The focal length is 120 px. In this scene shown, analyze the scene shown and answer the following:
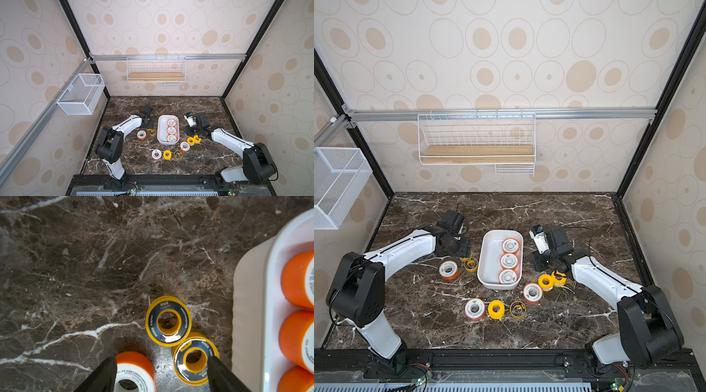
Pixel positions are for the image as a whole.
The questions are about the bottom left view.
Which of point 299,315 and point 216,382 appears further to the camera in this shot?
point 299,315

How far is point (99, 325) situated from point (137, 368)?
0.070 meters

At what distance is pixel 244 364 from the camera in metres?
0.122

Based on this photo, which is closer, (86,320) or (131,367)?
(131,367)

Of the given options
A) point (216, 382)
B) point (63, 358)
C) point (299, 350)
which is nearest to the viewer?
point (216, 382)

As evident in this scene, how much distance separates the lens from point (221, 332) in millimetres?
160

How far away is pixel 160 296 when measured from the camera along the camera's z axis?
15.8cm

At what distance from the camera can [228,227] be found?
0.151 metres

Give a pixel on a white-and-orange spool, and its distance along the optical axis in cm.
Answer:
(134, 373), 13.9 cm

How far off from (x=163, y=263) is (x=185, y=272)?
0.030 metres

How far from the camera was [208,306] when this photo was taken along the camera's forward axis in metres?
0.158

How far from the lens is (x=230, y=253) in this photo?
15.3 cm

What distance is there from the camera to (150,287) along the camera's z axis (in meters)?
0.157

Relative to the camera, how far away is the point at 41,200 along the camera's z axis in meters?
0.152

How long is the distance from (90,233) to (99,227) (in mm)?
12

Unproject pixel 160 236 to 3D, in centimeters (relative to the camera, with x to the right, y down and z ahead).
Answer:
(0.4, -6.8, 15.3)

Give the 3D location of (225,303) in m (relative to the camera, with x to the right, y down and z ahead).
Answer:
(0.092, 0.012, 0.157)

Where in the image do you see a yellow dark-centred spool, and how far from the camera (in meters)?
(194, 359), 0.162 meters

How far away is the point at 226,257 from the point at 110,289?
155 mm
